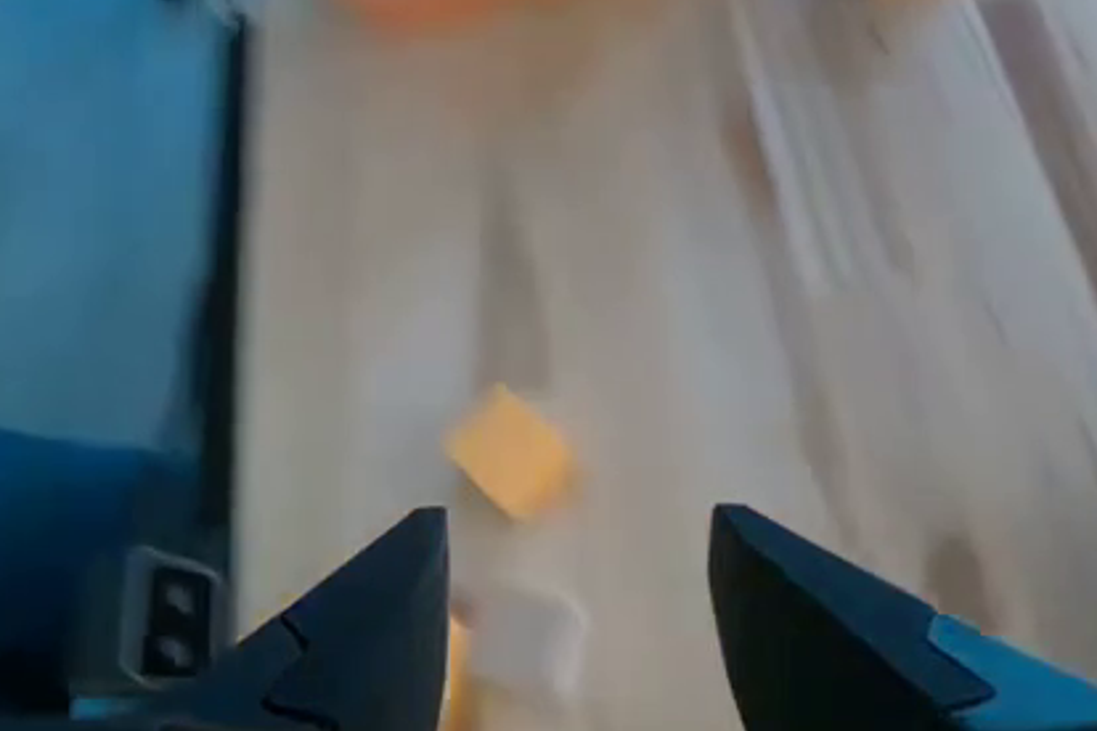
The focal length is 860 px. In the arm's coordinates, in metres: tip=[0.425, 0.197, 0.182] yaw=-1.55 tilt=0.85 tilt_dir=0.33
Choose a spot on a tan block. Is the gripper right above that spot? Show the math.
Tan block: at (528, 636)
Where the gripper would land: (735, 693)
Gap right in the picture ≈ -0.057 m
Gap up in the picture ≈ 0.014 m
Picture right, in the arm's axes = (cos(yaw), sin(yaw)) = (cos(-1.55), sin(-1.55)) = (0.021, -1.000)
Picture up, in the arm's axes = (-sin(yaw), cos(yaw)) = (1.000, 0.021)
Move = gap right × picture right + gap up × picture up = -0.057 × (0.021, -1.000) + 0.014 × (1.000, 0.021) = (0.013, 0.057) m
Target = tip + move = (0.425, 0.197) + (0.013, 0.057) = (0.438, 0.254) m
Distance to move = √(0.013² + 0.057²) = 0.058 m
Lined up (within 0.02 m)? 0.058 ≥ 0.02, so no
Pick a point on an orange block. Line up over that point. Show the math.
Orange block: at (512, 454)
Where the gripper would land: (735, 693)
Gap right in the picture ≈ -0.061 m
Gap up in the picture ≈ 0.073 m
Picture right, in the arm's axes = (cos(yaw), sin(yaw)) = (cos(-1.55), sin(-1.55)) = (0.021, -1.000)
Picture up, in the arm's axes = (-sin(yaw), cos(yaw)) = (1.000, 0.021)
Move = gap right × picture right + gap up × picture up = -0.061 × (0.021, -1.000) + 0.073 × (1.000, 0.021) = (0.072, 0.063) m
Target = tip + move = (0.425, 0.197) + (0.072, 0.063) = (0.497, 0.260) m
Distance to move = √(0.072² + 0.063²) = 0.096 m
Lined up before the move (within 0.02 m)? 0.096 ≥ 0.02, so no
